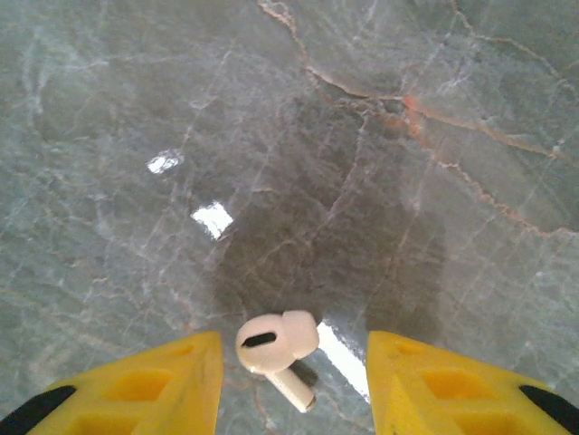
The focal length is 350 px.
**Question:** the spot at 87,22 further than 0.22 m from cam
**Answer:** No.

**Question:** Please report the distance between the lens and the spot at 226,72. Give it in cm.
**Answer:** Around 9.0 cm.

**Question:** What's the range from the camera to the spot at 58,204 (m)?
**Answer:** Around 0.106 m.

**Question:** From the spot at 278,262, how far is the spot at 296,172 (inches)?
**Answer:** Around 1.0 in.

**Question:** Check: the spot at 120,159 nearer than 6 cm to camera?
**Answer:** No.

